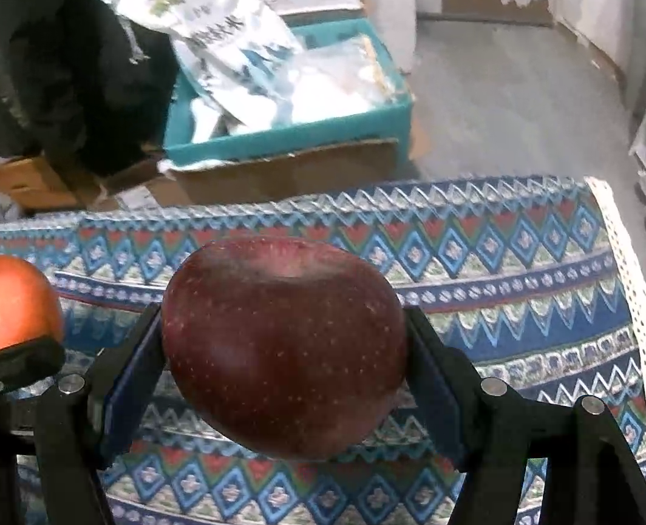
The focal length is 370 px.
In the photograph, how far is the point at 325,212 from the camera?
1.130 ft

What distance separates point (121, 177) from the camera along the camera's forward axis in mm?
786

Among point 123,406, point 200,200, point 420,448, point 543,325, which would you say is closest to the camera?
point 123,406

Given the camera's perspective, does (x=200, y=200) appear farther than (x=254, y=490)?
Yes

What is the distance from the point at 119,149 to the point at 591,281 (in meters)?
0.972

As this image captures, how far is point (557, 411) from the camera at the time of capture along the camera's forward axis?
0.246ft

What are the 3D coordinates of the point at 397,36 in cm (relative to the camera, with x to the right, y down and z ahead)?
(24.0, -66.1, 95.8)

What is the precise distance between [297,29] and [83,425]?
681mm

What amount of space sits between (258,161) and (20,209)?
2.959 feet

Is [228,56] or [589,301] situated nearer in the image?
[589,301]

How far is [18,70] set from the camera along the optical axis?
0.387 metres

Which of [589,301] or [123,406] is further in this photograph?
[589,301]

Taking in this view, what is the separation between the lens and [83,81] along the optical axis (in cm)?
50.9

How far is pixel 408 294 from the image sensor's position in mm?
322

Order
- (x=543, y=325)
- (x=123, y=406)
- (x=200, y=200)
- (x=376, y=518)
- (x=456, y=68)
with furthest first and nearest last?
(x=456, y=68), (x=200, y=200), (x=543, y=325), (x=376, y=518), (x=123, y=406)

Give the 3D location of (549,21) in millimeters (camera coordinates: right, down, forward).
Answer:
(1096, -1044, 1226)

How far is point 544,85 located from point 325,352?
134.6cm

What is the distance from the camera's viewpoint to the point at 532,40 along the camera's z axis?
1178mm

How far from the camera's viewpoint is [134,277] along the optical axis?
13.45 inches

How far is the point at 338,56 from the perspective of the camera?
0.446 meters

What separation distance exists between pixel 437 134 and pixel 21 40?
963 millimetres

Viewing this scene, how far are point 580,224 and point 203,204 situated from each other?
20.41 inches

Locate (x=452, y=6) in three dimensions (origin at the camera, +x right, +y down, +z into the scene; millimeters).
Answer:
(587, -1048, 1248)
